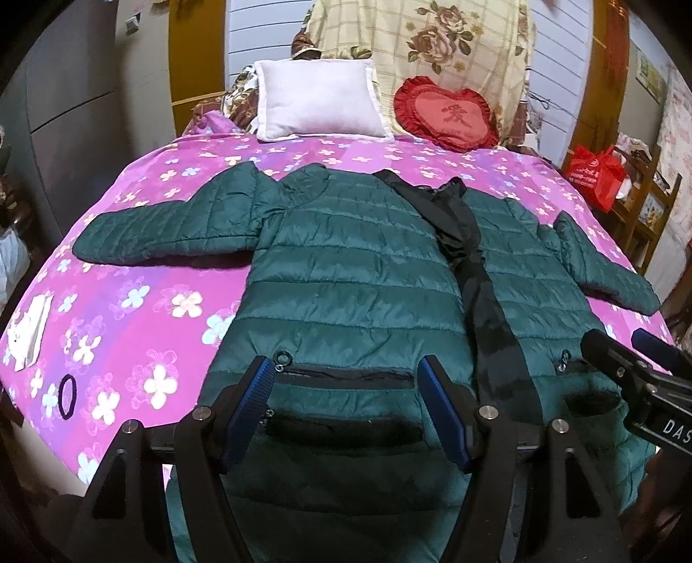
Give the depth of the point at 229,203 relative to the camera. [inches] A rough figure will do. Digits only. 11
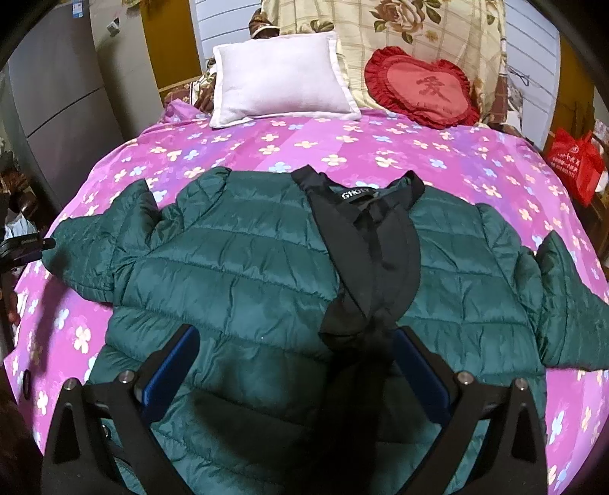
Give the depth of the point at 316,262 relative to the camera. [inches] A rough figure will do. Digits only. 8
